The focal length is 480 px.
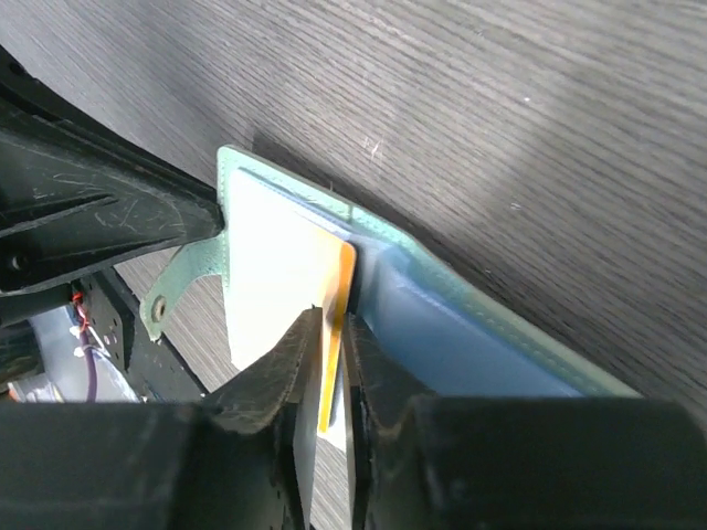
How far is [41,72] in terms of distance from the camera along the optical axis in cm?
30.7

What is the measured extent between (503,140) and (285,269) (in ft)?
0.28

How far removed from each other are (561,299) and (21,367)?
0.76 m

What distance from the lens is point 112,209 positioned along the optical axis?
0.16 m

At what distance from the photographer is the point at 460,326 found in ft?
0.41

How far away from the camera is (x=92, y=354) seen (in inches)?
17.27

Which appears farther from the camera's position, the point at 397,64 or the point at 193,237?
the point at 193,237

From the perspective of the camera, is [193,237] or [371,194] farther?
[193,237]

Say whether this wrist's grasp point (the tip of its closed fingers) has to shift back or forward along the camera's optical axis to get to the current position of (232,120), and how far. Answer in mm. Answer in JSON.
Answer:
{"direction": "forward", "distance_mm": 29}

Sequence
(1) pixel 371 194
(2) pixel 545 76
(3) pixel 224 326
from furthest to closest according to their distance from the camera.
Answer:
(3) pixel 224 326, (1) pixel 371 194, (2) pixel 545 76

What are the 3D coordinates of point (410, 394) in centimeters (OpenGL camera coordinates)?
(1.0, -2.2, -8.3)

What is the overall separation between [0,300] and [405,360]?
0.32 m

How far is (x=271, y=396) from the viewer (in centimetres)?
8.1

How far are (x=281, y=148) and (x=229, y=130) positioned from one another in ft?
0.10

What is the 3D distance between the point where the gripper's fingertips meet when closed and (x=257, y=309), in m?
0.05

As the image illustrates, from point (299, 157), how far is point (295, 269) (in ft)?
0.12

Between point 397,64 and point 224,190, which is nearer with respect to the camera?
point 397,64

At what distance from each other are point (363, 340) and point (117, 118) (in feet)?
0.68

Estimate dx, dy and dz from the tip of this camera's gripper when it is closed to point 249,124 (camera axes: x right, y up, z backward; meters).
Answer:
(-0.030, 0.068, -0.022)

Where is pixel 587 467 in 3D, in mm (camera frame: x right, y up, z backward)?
(15, -13, -32)

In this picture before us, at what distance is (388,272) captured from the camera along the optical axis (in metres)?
0.14

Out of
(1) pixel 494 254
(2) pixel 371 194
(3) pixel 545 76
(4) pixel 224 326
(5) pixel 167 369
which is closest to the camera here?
(3) pixel 545 76

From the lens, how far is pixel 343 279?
0.15 meters

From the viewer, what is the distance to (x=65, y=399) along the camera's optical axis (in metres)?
0.64

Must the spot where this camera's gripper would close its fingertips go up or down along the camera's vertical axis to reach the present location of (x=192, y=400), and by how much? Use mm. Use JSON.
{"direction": "down", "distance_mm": 69}

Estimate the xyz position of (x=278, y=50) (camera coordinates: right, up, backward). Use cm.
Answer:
(-2.4, 6.7, -14.9)

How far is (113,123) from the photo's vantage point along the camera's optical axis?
9.99 inches
